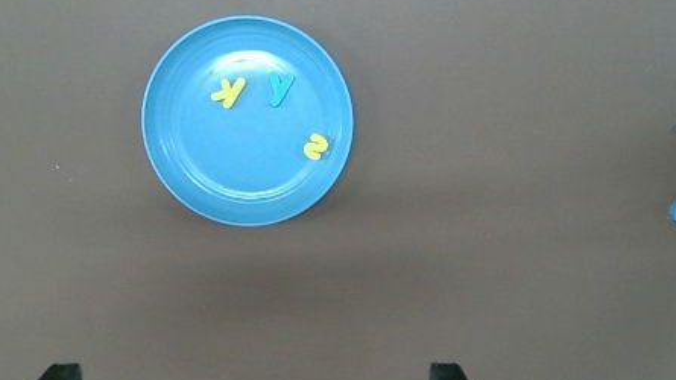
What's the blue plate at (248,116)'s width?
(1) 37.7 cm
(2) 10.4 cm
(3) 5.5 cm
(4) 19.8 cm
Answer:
4
